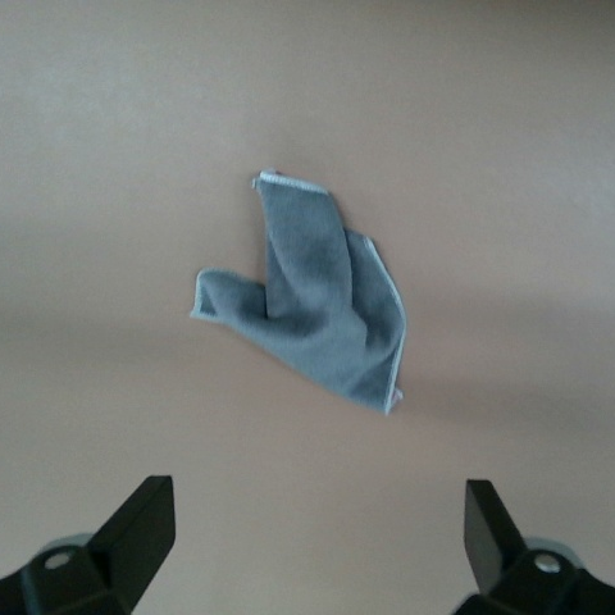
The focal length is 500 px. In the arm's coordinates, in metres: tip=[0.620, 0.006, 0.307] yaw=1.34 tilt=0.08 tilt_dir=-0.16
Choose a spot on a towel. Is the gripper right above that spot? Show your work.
Towel: at (315, 300)
Spot straight below the gripper: (339, 320)
Offset right in the picture ≈ -0.019 m
Offset up in the picture ≈ 0.017 m
Picture right, in the arm's axes = (cos(yaw), sin(yaw)) = (cos(1.34), sin(1.34)) = (0.229, 0.973)
Picture up, in the arm's axes = (-sin(yaw), cos(yaw)) = (-0.973, 0.229)
Move = offset right × picture right + offset up × picture up = -0.019 × (0.229, 0.973) + 0.017 × (-0.973, 0.229) = (-0.021, -0.015) m
New position = tip + move = (0.620, 0.006) + (-0.021, -0.015) = (0.599, -0.009) m
Length of the move = √((-0.021)² + (-0.015)²) = 0.026 m
Lined up (within 0.02 m)? 0.026 ≥ 0.02, so no
